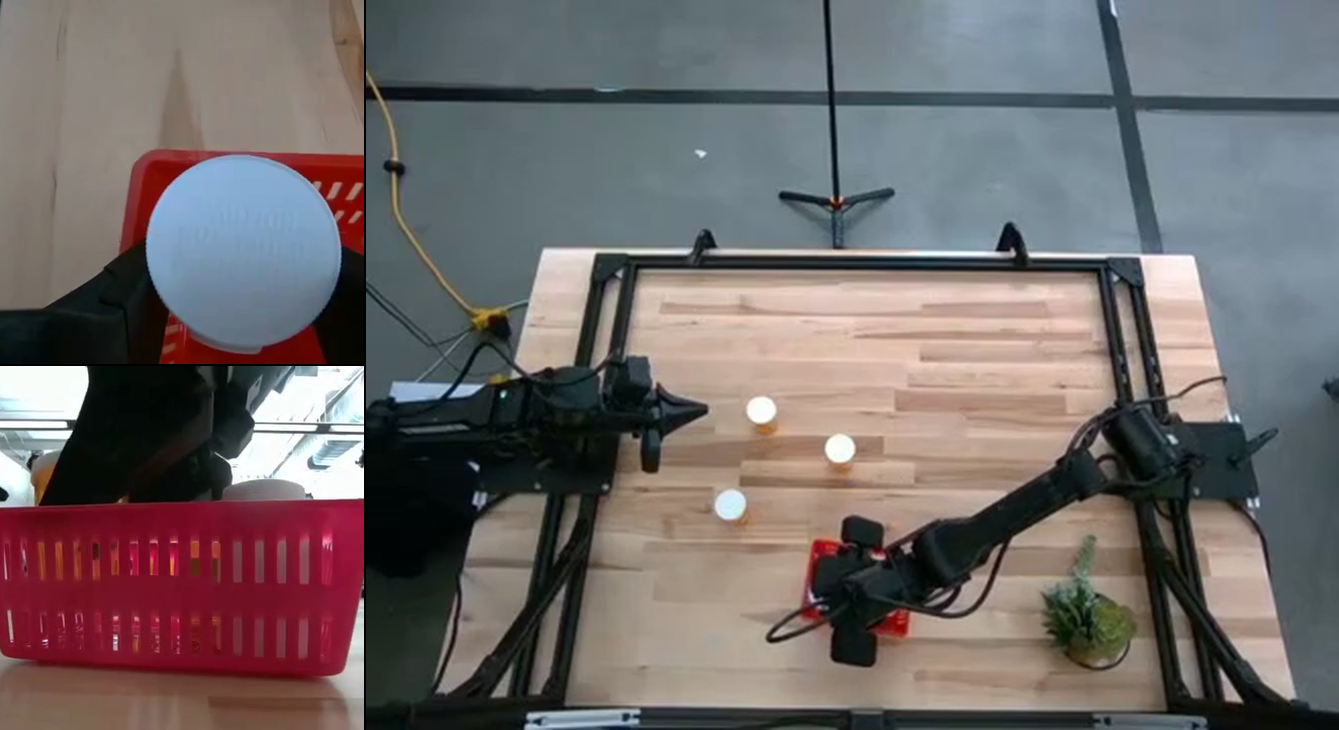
(1) Who's farther from the camera here, the spot at (305,60) or the white-capped pill bottle at pixel (244,260)?
Options: the spot at (305,60) | the white-capped pill bottle at pixel (244,260)
Solution: the spot at (305,60)
(2) The spot at (286,277) — depth?
Options: 121 mm | 71 mm
Solution: 71 mm
(3) Could you estimate how far the spot at (8,95) is from the camera?
Options: 30 mm | 109 mm | 57 mm | 208 mm
Solution: 208 mm
(4) How far into the scene is the spot at (312,296), counting from the camera?
Options: 70 mm | 109 mm
Solution: 70 mm
(5) How far is the white-capped pill bottle at pixel (244,260) to the spot at (132,76)?
Options: 329 mm | 152 mm
Solution: 152 mm
